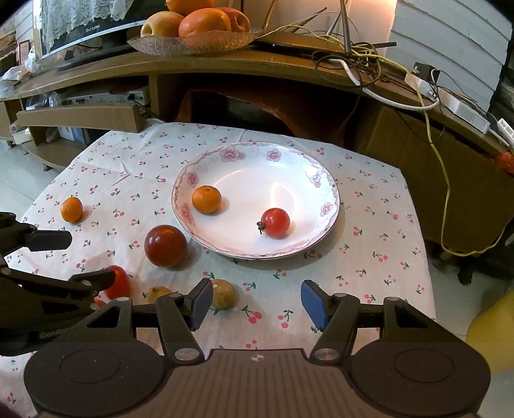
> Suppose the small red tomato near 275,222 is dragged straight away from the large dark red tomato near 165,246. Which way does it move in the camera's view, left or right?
right
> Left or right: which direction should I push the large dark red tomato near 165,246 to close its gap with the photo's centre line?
right
